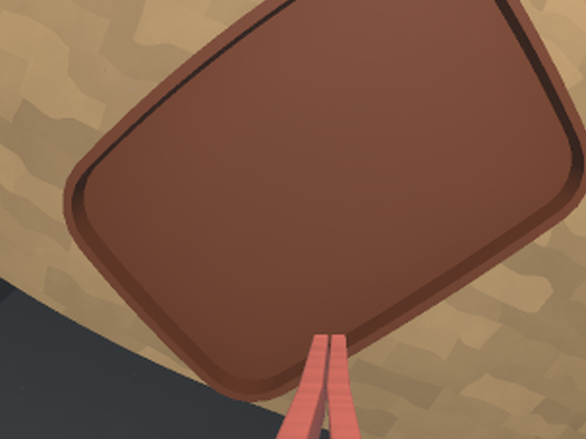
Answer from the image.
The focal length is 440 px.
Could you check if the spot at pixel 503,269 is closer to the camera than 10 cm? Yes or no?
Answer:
No.
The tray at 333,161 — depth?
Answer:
22.8 cm.
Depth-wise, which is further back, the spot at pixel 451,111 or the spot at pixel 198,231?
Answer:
The spot at pixel 198,231.
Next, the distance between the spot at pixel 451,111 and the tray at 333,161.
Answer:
6.7 cm.
